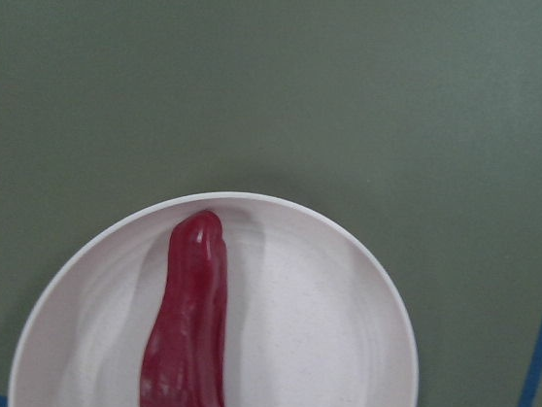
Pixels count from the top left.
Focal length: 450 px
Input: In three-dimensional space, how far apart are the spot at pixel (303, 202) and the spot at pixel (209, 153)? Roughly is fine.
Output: Straight line: 6 centimetres.
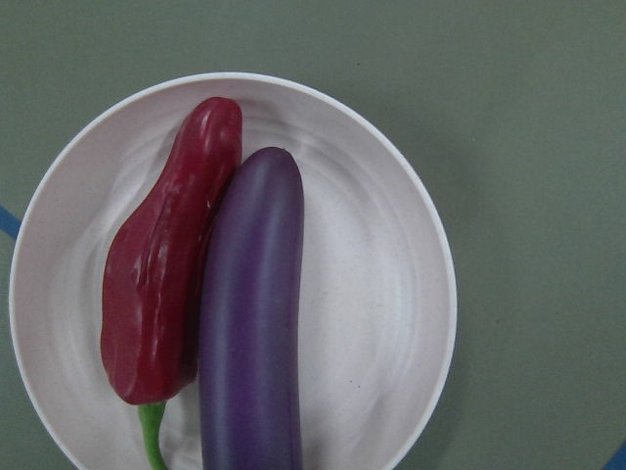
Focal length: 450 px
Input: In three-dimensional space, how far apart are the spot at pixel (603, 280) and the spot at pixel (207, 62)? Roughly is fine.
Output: Straight line: 21 centimetres.
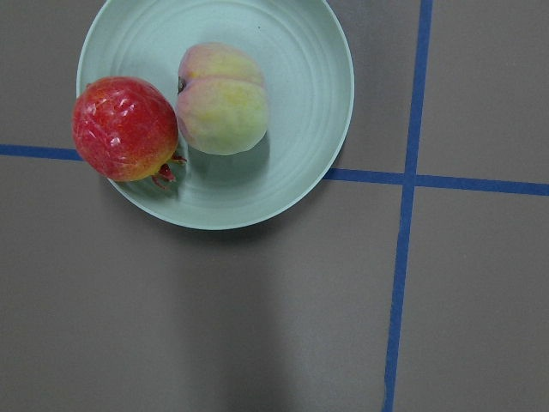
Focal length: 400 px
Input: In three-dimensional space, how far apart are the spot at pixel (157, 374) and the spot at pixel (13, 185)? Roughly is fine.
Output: Straight line: 22 centimetres.
